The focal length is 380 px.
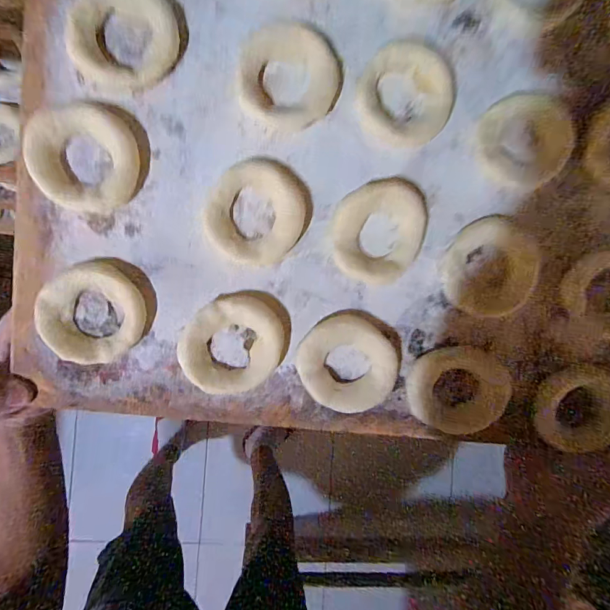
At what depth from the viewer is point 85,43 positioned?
0.686ft

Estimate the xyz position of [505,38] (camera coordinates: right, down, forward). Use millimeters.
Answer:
(127, -169, 236)

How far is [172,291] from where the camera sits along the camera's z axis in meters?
0.246

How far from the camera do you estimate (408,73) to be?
0.231m

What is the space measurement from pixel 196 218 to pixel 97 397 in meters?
0.136

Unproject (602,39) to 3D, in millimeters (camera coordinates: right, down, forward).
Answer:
(183, -164, 232)

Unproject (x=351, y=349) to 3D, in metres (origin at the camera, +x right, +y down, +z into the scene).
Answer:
(0.030, 0.029, 0.255)

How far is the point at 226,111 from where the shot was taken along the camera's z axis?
228 mm

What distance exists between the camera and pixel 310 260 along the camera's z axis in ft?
0.820

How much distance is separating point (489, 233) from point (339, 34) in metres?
0.159

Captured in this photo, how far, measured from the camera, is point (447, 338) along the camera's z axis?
26.5 centimetres

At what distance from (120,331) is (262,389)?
10.0 cm

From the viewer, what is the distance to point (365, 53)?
230 mm

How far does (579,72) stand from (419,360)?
207mm

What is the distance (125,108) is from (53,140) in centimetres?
4.6

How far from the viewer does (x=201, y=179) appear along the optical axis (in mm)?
234

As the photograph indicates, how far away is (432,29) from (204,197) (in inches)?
7.05

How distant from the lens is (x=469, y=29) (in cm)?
23.4

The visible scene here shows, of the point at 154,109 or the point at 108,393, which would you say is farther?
the point at 108,393
